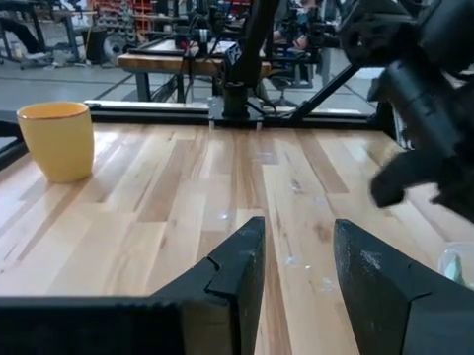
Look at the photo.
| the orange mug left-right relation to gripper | Left. |
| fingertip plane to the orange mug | 326 millimeters. |
